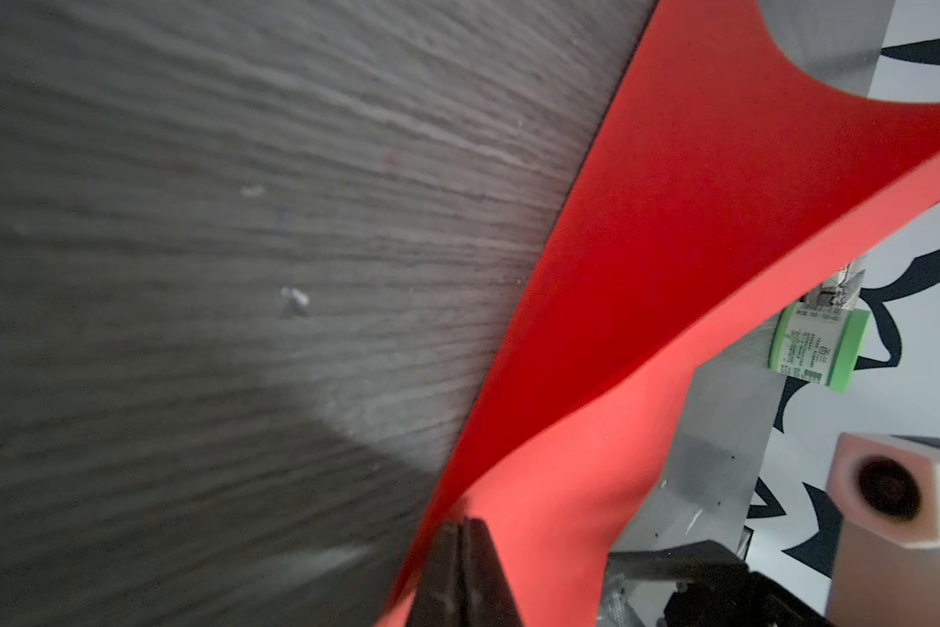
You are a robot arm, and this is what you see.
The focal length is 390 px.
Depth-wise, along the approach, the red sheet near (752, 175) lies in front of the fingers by 2.8 cm.
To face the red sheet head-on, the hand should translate 6.6 cm right and 7.6 cm up.
